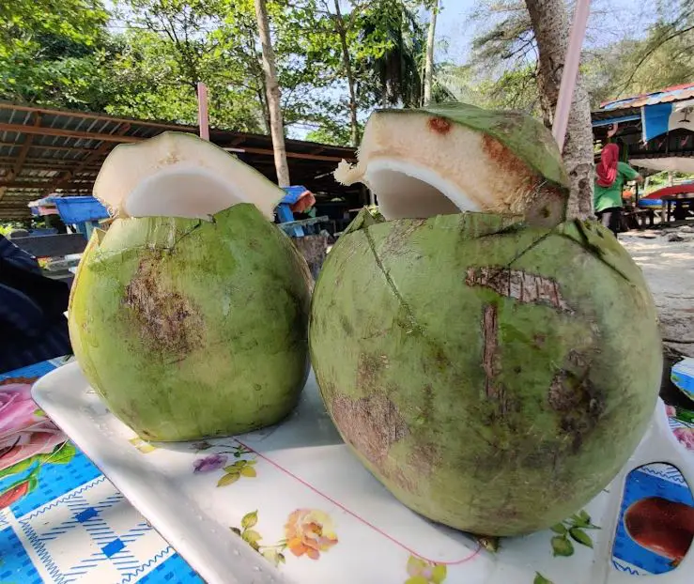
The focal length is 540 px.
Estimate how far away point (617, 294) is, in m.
0.264
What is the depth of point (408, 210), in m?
0.356
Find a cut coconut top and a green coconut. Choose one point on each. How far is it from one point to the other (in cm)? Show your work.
Cut coconut top: pixel (459, 163), depth ≈ 28.0 cm
Green coconut: pixel (485, 358), depth ≈ 25.6 cm
Offset across the image ≈ 9.9 cm
Depth offset = 28.0 − 25.6 = 2.4 cm
Straight-line distance = √(offset across the image² + depth offset²) = √(9.9² + 2.4²) = 10.2 cm
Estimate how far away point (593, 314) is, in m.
0.256
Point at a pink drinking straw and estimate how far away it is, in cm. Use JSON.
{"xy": [203, 111], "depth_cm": 46.8}
